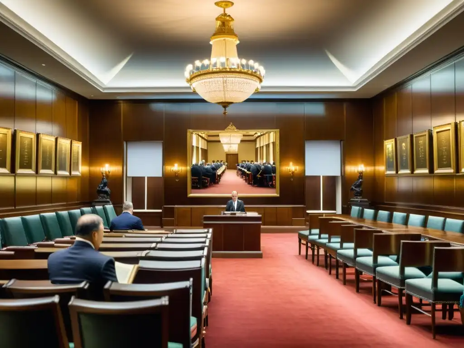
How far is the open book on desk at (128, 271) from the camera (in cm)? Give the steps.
Edges: (115, 268), (138, 268)
True size ≈ 15.8 cm
Apparent size = 138 - 115 = 23 px
Focal length ≈ 400 px
Depth = focal length · true size / apparent size = 400 · 15.8 / 23 = 274.8 cm
